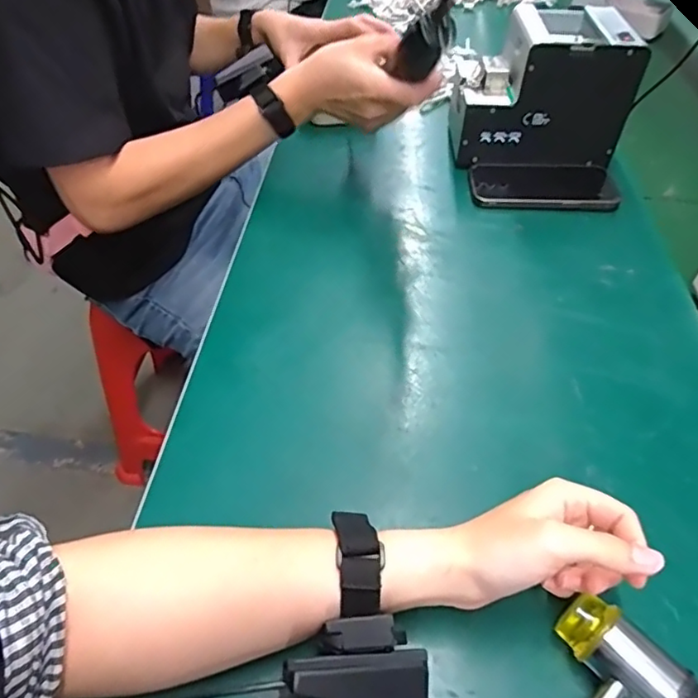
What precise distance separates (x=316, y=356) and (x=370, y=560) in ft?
0.718

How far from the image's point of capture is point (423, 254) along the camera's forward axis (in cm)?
58.5

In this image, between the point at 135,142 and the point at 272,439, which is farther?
the point at 135,142

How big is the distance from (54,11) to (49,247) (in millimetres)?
374

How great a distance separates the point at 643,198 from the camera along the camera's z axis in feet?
2.204

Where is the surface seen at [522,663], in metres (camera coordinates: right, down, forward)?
(0.099, 0.180, 0.329)

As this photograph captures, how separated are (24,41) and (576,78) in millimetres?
567

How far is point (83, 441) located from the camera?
49.02 inches

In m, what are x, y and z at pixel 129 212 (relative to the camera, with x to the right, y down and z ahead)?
(-0.242, -0.151, 0.626)

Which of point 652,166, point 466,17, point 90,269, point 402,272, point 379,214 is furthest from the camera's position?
point 466,17

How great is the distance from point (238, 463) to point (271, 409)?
0.052 metres

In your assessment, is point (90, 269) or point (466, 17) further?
point (466, 17)

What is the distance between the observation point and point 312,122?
0.772 m

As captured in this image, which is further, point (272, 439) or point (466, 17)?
point (466, 17)

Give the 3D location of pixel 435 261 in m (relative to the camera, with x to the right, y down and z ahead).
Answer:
(0.087, -0.088, 0.576)

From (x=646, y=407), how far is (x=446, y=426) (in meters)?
0.157

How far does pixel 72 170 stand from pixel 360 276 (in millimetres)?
311

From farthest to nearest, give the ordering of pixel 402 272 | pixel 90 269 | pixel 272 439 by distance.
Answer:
pixel 90 269 → pixel 402 272 → pixel 272 439

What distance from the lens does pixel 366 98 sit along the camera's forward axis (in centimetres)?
57.6

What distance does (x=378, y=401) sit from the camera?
46.2cm

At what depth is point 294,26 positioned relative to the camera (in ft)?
2.628

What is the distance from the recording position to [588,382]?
0.463 metres

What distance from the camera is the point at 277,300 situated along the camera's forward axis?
0.531m
